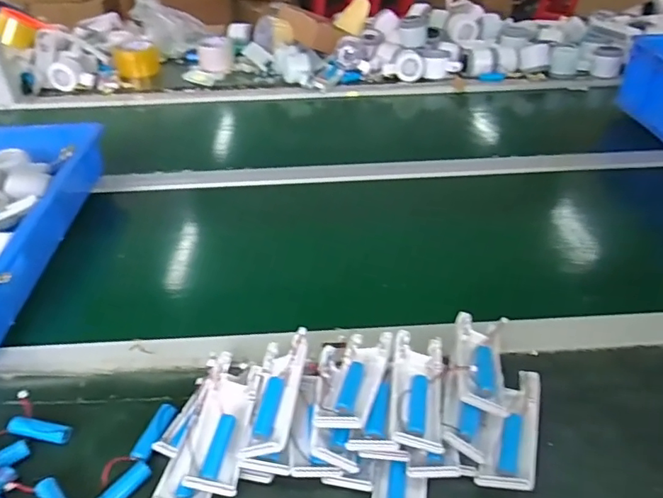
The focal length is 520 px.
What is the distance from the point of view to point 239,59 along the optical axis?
116.8cm

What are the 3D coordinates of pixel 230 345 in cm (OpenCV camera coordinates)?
(-10.1, 9.6, 51.9)

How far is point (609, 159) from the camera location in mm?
777

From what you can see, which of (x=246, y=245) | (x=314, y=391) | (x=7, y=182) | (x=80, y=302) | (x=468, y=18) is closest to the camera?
(x=314, y=391)

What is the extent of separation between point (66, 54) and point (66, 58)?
0.041 ft

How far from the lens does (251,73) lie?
1.128 metres

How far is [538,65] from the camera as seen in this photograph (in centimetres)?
103.5

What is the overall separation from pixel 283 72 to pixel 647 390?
2.786 ft

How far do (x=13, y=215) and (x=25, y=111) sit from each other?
1.847ft

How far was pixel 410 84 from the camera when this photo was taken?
1.048m

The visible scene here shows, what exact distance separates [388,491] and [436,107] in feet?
2.844

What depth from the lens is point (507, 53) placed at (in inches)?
41.73

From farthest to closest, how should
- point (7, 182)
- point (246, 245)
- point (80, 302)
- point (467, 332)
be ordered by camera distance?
point (246, 245)
point (80, 302)
point (7, 182)
point (467, 332)

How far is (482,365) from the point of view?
442mm

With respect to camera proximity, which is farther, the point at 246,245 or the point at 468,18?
the point at 468,18

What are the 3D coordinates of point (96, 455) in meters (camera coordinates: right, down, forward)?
(-0.195, 0.171, 0.429)

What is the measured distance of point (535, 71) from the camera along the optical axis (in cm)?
104.1

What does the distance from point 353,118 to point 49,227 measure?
0.707 m

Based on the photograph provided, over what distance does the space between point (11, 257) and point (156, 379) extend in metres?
0.200

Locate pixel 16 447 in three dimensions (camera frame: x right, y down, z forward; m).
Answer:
(-0.256, 0.161, 0.420)

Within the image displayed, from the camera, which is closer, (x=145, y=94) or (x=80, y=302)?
(x=80, y=302)

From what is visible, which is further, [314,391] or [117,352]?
[117,352]

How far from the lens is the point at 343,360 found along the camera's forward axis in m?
0.451
